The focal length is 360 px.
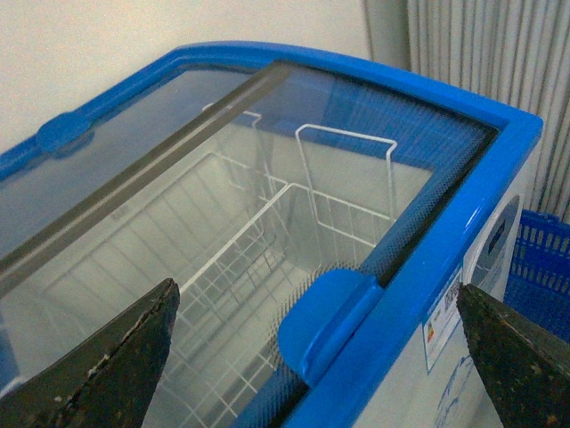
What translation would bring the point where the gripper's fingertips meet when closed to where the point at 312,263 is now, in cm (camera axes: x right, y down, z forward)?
(4.5, 6.4, 57.7)

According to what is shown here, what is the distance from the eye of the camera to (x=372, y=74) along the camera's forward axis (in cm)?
39.1

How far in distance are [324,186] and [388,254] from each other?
10.24 inches

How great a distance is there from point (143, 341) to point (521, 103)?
38.94 inches

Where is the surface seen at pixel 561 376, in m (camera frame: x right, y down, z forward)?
(0.053, 0.030, 0.068)

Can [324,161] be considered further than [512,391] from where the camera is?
Yes

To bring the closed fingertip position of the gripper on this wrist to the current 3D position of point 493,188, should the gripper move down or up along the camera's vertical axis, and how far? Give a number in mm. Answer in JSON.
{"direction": "up", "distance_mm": 45}

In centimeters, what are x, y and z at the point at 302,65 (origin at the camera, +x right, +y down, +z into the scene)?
(2.4, -19.6, 45.3)

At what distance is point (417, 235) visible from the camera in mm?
288

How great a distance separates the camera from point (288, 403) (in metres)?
0.20

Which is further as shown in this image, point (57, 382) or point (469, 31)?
point (469, 31)

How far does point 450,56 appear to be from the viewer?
2.885ft

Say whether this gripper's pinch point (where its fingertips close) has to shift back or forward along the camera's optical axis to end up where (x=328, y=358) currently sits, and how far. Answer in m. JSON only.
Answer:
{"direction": "forward", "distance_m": 0.109}

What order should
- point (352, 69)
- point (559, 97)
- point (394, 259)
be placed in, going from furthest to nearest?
point (559, 97) → point (352, 69) → point (394, 259)

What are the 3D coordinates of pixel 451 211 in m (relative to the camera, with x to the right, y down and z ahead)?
(0.125, -0.005, 0.265)

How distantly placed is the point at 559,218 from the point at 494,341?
3.496ft

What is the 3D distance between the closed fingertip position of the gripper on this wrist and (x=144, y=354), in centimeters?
4.7

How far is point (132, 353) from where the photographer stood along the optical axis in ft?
0.25

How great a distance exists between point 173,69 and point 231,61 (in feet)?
0.45

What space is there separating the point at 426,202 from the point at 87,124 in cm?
48.6

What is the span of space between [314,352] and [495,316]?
0.457 feet

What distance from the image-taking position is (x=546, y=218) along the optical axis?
849mm

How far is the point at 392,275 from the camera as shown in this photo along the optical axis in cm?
26.6

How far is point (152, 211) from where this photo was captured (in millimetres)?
665

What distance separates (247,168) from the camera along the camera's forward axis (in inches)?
25.75

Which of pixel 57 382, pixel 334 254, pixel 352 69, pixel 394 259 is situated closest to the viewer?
pixel 57 382
